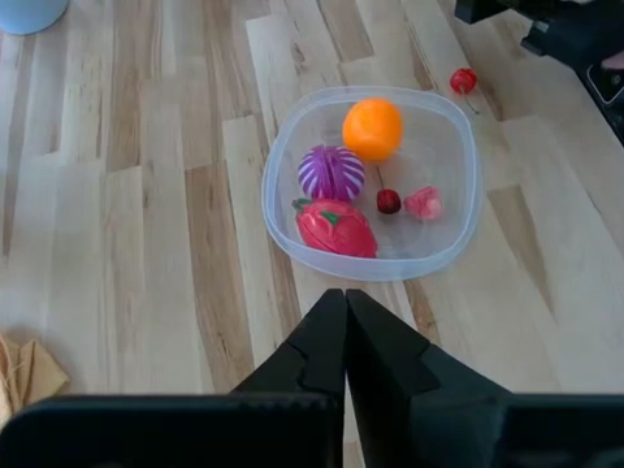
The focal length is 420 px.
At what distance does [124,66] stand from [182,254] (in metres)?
0.258

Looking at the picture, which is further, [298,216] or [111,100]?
[111,100]

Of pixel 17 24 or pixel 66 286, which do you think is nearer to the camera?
pixel 66 286

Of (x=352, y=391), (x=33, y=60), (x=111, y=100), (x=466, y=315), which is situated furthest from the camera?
(x=33, y=60)

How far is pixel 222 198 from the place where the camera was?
0.399 metres

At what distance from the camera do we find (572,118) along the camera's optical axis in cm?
39.3

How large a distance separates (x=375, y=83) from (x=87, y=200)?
31.2 centimetres

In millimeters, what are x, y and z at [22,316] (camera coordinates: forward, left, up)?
(371, 258, -74)

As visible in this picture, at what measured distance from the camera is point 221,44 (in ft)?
1.589

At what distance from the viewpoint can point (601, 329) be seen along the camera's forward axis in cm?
31.5

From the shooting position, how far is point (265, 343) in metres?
0.339

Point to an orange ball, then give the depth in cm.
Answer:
(373, 126), 36.2 cm

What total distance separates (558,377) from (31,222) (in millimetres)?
483

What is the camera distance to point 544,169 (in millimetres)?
375

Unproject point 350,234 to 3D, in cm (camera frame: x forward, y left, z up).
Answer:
(33.0, -3.0, 0.0)

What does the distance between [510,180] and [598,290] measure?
115mm

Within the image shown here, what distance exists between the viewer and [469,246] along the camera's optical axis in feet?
1.161

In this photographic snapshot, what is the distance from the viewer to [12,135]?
0.460 metres
